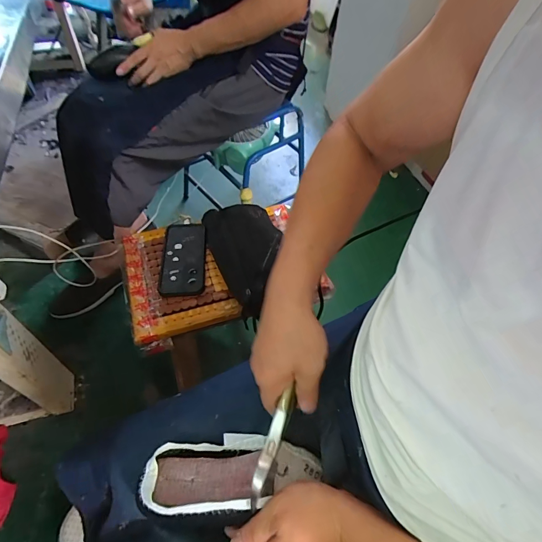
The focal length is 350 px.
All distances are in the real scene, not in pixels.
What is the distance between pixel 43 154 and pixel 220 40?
1111 mm

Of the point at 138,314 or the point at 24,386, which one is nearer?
the point at 138,314

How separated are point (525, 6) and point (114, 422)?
1.12 meters

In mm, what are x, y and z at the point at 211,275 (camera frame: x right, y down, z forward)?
(-111, 9, 654)

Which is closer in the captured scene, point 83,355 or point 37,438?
point 37,438

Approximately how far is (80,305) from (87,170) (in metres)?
0.44

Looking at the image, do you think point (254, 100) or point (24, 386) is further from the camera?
point (254, 100)

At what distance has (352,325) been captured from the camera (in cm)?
44.4

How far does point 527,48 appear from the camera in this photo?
0.632 ft

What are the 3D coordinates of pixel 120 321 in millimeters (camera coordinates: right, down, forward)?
(-489, 166, 1139)

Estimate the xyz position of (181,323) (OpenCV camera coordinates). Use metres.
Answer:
(-0.152, 0.089, 0.595)

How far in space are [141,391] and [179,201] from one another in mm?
762

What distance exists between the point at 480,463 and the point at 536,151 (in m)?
0.18

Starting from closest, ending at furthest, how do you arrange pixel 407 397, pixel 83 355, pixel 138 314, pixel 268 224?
pixel 407 397, pixel 138 314, pixel 268 224, pixel 83 355

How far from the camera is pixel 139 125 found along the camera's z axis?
86.9 cm

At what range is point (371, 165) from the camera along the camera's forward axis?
1.245 ft

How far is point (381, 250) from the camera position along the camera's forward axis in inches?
29.69

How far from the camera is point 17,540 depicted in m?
0.76

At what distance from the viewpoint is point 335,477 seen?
0.36 metres

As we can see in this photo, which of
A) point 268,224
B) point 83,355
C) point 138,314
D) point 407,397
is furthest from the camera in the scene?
point 83,355

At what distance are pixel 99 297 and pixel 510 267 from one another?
3.950 ft

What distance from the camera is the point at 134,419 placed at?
47.0 cm

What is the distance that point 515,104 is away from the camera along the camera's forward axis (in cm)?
20.0
